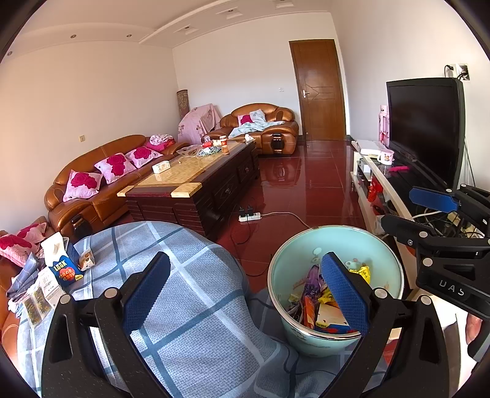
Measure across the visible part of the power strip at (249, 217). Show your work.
Physical span ≈ 16.6 cm
Endpoints: (238, 220), (260, 215)
Span in the image = √((260 - 238)² + (220 - 215)²) = 23 px
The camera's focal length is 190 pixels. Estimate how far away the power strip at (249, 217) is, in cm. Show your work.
Depth = focal length · physical span / span in the image = 190 · 16.6 / 23 = 137.1 cm
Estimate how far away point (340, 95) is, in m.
2.810
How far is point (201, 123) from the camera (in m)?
3.182
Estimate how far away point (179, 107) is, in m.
3.673
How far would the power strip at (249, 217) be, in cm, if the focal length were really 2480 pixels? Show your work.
Depth = focal length · physical span / span in the image = 2480 · 16.6 / 23 = 1789.9 cm
